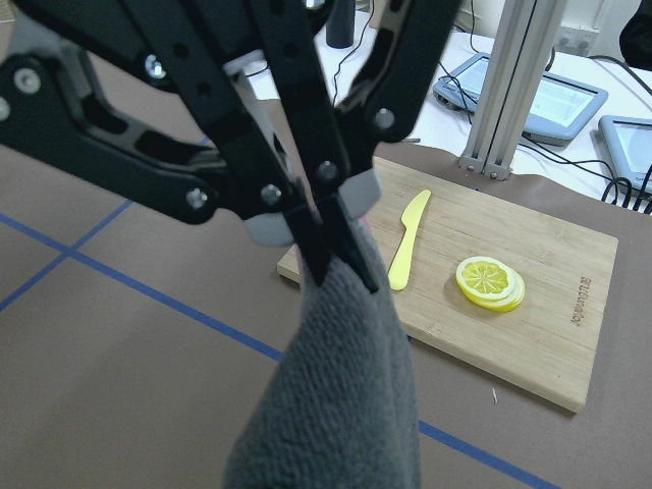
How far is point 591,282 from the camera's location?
513mm

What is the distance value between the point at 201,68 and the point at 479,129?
1.842 feet

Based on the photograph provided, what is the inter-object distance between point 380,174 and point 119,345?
38.0 cm

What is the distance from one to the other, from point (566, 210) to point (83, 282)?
597 millimetres

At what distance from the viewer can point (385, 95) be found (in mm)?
135

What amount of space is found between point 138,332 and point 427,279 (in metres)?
0.31

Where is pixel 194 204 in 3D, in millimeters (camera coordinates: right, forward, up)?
(-40, 143, 12)

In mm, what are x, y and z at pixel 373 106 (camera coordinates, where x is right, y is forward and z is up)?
(13, 136, 40)

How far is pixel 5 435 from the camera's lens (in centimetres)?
41.1

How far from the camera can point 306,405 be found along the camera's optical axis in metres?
0.14

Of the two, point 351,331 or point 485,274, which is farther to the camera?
point 485,274

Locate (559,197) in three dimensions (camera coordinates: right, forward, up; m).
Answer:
(0.310, 0.628, 0.061)

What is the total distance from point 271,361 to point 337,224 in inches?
13.20

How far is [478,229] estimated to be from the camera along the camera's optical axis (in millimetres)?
567

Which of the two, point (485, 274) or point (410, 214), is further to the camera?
point (410, 214)

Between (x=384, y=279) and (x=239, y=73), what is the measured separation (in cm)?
8.9

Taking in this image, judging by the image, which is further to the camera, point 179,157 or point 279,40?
point 179,157

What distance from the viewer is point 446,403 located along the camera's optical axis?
433 millimetres

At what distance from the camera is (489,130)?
2.008 ft

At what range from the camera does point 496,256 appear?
538 mm

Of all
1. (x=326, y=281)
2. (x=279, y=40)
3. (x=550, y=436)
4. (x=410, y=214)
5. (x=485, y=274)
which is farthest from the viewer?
(x=410, y=214)

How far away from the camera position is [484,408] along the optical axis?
1.414 ft

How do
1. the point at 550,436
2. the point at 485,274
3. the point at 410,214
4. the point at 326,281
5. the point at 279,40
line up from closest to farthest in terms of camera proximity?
the point at 279,40 < the point at 326,281 < the point at 550,436 < the point at 485,274 < the point at 410,214
